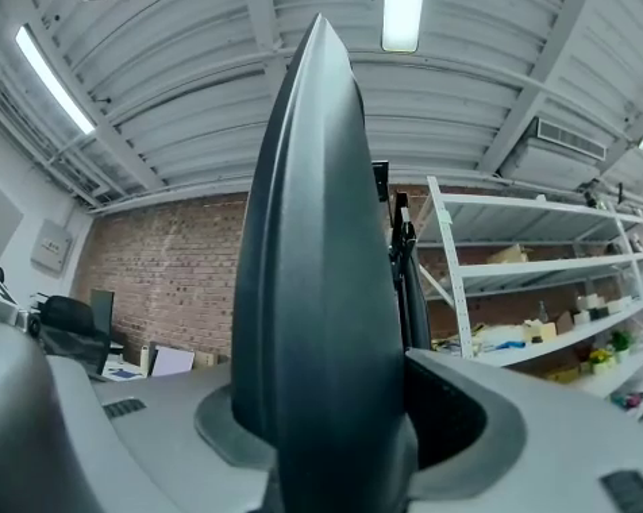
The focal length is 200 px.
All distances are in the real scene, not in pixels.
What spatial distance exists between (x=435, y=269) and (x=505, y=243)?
2.474 ft

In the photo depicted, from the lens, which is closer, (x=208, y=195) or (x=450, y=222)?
(x=450, y=222)

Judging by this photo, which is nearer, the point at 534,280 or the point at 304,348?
the point at 304,348

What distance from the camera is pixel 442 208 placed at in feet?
3.039

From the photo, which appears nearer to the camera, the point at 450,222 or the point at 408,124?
the point at 450,222

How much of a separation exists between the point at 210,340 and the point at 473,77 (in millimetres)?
2995

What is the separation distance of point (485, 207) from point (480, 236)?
521mm

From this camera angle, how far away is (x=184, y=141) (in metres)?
1.853

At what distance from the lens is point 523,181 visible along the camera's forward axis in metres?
1.467

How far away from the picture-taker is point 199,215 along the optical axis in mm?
2041

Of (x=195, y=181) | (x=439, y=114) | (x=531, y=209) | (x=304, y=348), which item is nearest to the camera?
(x=304, y=348)

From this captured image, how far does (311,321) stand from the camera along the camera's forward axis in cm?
6.0

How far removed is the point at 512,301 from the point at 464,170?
1.308 metres

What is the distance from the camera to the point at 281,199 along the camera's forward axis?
6.7cm

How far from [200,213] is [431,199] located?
2175 millimetres

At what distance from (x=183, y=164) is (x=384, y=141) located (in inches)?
91.19

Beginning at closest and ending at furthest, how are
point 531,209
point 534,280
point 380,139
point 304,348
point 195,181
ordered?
point 304,348, point 531,209, point 534,280, point 380,139, point 195,181

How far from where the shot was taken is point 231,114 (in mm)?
1596

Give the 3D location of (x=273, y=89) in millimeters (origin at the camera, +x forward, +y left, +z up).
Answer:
(1221, 385, 1183)

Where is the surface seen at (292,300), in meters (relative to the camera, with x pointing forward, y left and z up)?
(0.060, 0.009, -0.013)

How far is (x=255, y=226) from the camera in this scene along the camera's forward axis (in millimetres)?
68

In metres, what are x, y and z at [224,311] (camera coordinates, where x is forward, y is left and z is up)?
(1.600, 0.793, -0.441)

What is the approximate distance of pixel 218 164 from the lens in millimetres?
2168
